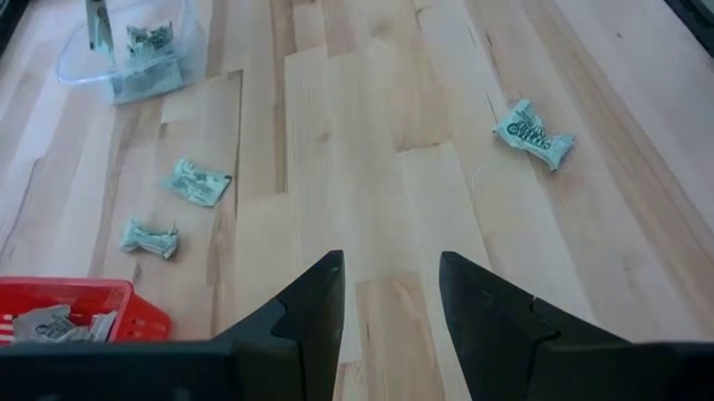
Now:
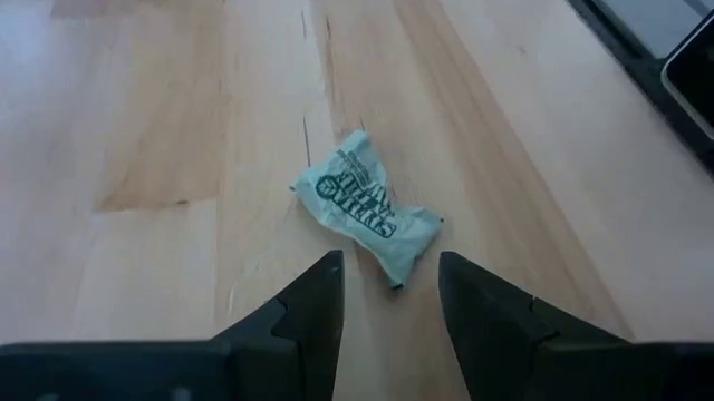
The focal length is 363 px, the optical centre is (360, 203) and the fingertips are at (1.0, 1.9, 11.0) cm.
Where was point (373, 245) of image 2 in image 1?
[540, 153]
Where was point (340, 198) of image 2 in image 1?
[520, 133]
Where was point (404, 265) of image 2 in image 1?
[556, 160]
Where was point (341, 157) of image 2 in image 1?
[517, 114]
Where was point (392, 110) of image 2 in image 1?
[537, 86]
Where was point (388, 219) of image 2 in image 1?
[546, 141]
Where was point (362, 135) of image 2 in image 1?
[526, 101]
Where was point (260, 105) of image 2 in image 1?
[461, 90]
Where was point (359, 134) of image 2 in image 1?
[524, 101]
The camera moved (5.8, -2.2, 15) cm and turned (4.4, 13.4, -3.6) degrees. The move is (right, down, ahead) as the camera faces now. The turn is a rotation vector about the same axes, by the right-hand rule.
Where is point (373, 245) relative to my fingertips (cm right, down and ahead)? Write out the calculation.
In image 1: (540, 153)
Lens distortion: small
Corrected for the turn = (540, 153) rotated by (-4.4, -13.4, 3.6) degrees = (445, 192)
Shift in x = 445 − 373 = 72 px
Pixels from centre = 445 − 360 = 85 px
Depth = (focal length × move right − pixels from centre × move ahead) ÷ shift = (363 × 5.8 − 85 × 15) ÷ 72 = (2105.4 − 1275) ÷ 72 = 830.4 ÷ 72 = 11.5 cm
Right of the camera = (x − centre x) × depth ÷ focal length = (373 − 360) × 11.5 ÷ 363 = 0.4 cm
Down from the camera = (y − centre y) × depth ÷ focal length = (245 − 203) × 11.5 ÷ 363 = 1.3 cm
Offset = (right, down, depth) − fingertips = (0.4, 1.3, 11.5) − (1.0, 1.9, 11.0) = (-0.6, -0.6, 0.5) cm
Would closing now pinch that exact spot? maybe
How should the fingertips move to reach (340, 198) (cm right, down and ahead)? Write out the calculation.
In image 1: (520, 133)
Lens distortion: small
Corrected for the turn = (520, 133) rotated by (-4.4, -13.4, 3.6) degrees = (428, 172)
Shift in x = 428 − 340 = 88 px
Pixels from centre = 428 − 360 = 68 px
Depth = (focal length × move right − pixels from centre × move ahead) ÷ shift = (363 × 5.8 − 68 × 15) ÷ 88 = (2105.4 − 1020) ÷ 88 = 1085.4 ÷ 88 = 12.3 cm
Right of the camera = (x − centre x) × depth ÷ focal length = (340 − 360) × 12.3 ÷ 363 = -0.7 cm
Down from the camera = (y − centre y) × depth ÷ focal length = (198 − 203) × 12.3 ÷ 363 = -0.2 cm
Offset = (right, down, depth) − fingertips = (-0.7, -0.2, 12.3) − (1.0, 1.9, 11.0) = (-1.7, -2.1, 1.3) cm
Would closing now pinch that exact spot? no
